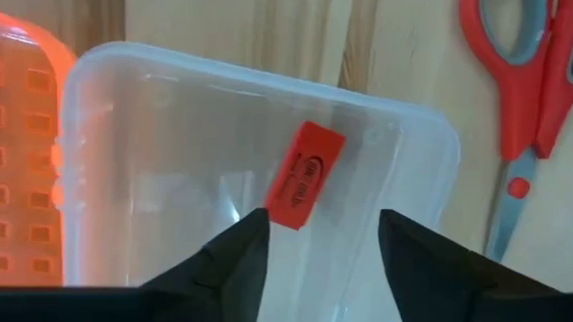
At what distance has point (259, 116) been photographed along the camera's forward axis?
145 mm

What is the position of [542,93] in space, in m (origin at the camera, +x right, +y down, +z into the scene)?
(0.118, -0.031, 0.143)

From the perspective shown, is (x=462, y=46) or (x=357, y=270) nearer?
(x=462, y=46)

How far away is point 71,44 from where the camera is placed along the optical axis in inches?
5.23

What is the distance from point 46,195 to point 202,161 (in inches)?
2.82

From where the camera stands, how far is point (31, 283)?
16.2 cm

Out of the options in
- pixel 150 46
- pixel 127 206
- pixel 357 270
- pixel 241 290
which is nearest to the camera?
pixel 241 290

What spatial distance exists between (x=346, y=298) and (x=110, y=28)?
6.91 inches

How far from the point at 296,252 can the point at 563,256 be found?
0.165 metres

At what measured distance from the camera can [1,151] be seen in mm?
142

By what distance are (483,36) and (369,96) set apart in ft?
0.180

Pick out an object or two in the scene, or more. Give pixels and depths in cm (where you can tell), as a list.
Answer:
- tiny red eraser (306,176): 14.4 cm
- clear plastic box (178,136)

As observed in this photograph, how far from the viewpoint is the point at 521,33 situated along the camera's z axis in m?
0.141

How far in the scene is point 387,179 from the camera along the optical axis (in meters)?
0.160

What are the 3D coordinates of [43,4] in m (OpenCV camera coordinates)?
(-0.093, -0.060, 0.129)

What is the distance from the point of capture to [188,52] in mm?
138

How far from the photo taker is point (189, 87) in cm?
13.9

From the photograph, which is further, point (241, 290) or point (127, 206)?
point (127, 206)
